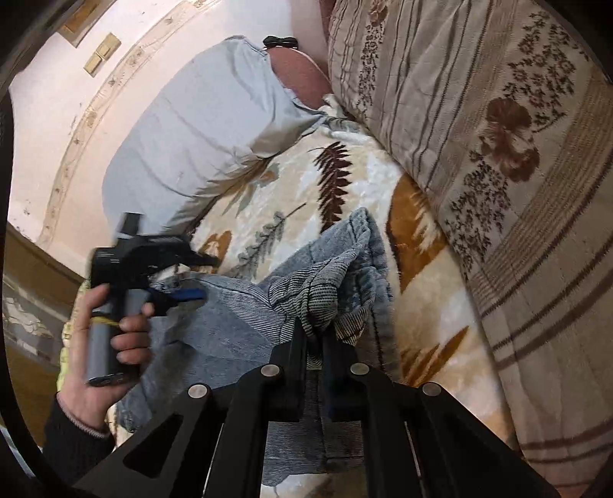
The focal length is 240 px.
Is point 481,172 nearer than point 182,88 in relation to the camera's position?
Yes

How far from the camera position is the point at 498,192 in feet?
0.366

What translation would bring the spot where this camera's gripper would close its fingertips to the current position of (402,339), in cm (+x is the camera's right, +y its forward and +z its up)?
(7.1, 4.0, -2.5)

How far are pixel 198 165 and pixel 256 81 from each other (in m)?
0.218

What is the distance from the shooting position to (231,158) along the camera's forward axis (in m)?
0.405

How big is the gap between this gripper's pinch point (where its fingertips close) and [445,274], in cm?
12.4

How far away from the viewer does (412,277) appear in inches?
7.56

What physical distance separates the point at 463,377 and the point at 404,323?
67 mm

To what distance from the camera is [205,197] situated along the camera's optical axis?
0.450 m

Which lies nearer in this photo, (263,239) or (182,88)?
(263,239)

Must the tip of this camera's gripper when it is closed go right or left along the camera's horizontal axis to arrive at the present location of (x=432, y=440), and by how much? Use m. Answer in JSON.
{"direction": "right", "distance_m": 0.032}

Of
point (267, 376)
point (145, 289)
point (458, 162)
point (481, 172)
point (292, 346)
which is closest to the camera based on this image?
point (267, 376)

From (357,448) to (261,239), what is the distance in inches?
11.50

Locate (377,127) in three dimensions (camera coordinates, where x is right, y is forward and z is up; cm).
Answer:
(9.1, 27.7, 18.3)

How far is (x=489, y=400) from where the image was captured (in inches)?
4.26

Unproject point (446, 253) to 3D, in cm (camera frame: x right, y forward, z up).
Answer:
(12.0, 18.3, 0.7)

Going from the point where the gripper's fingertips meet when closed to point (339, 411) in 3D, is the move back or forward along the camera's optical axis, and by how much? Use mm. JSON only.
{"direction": "back", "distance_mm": 67}

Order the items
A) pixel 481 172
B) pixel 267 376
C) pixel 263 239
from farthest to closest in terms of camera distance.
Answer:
pixel 263 239 → pixel 481 172 → pixel 267 376

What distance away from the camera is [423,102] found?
16.7cm

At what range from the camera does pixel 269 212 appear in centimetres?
36.3

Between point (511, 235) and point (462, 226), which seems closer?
point (511, 235)

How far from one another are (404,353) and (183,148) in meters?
0.526

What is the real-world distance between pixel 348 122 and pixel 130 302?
42.2cm

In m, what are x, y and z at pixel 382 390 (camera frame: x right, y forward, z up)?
(0.023, 0.064, -0.040)

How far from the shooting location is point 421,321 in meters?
0.168

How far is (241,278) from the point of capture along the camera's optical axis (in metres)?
0.324

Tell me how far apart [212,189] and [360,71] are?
0.357m
